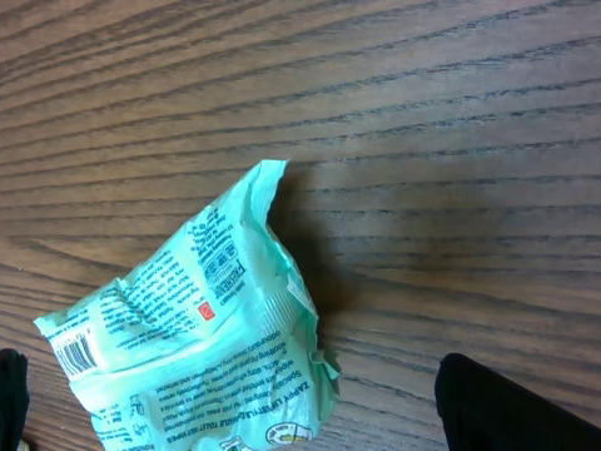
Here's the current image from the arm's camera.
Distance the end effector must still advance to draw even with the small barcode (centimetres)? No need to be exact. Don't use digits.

four centimetres

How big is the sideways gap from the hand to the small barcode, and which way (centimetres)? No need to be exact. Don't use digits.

six centimetres to the left

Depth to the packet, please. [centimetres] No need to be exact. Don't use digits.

twelve centimetres

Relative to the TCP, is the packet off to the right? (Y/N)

N

